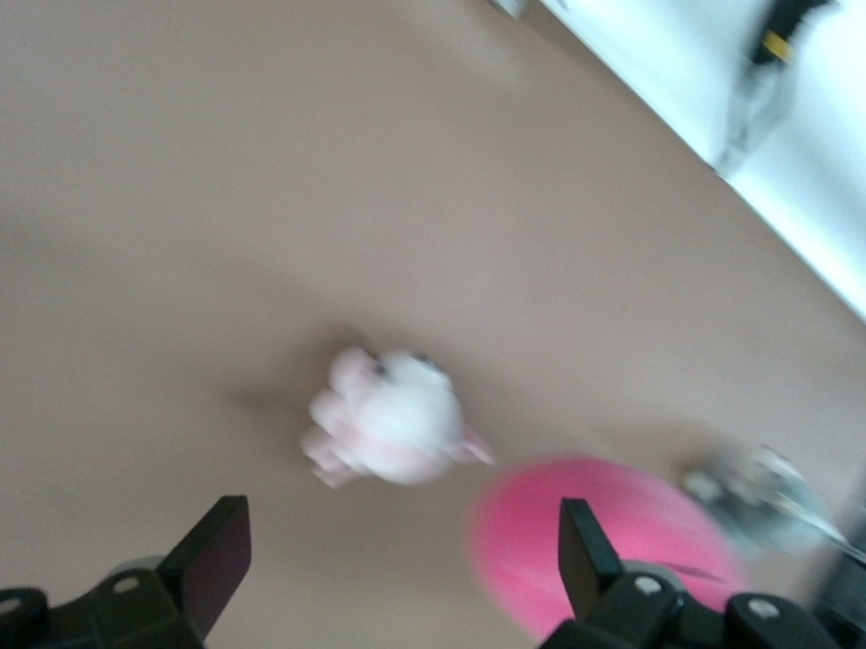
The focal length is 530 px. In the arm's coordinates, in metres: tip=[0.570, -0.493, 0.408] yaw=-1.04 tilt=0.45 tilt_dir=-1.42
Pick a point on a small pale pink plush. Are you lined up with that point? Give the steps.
Small pale pink plush: at (393, 421)
Spot straight below the gripper: (261, 304)
Offset right in the image: about 0.080 m
Offset up in the image: about -0.078 m
Image right, in the arm's axes = (cos(yaw), sin(yaw)) = (cos(-1.04), sin(-1.04)) = (0.506, -0.862)
Image up, in the arm's axes = (-sin(yaw), cos(yaw)) = (0.862, 0.506)
Move = offset right * image right + offset up * image up = 0.080 * (0.506, -0.862) + (-0.078) * (0.862, 0.506) = (-0.027, -0.108) m
New position = tip + move = (0.570, -0.493) + (-0.027, -0.108) = (0.543, -0.601) m
Distance to move = sqrt((-0.027)^2 + (-0.108)^2) = 0.111 m
Lined up (within 0.02 m)? 0.111 >= 0.02, so no
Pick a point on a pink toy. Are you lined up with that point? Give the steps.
Pink toy: at (633, 511)
Spot straight below the gripper: (261, 304)
Offset right in the image: about 0.124 m
Offset up in the image: about -0.045 m
Image right, in the arm's axes = (cos(yaw), sin(yaw)) = (cos(-1.04), sin(-1.04)) = (0.506, -0.862)
Image up, in the arm's axes = (-sin(yaw), cos(yaw)) = (0.862, 0.506)
Move = offset right * image right + offset up * image up = 0.124 * (0.506, -0.862) + (-0.045) * (0.862, 0.506) = (0.024, -0.130) m
New position = tip + move = (0.570, -0.493) + (0.024, -0.130) = (0.594, -0.623) m
Distance to move = sqrt(0.024^2 + (-0.130)^2) = 0.132 m
Lined up (within 0.02 m)? 0.132 >= 0.02, so no
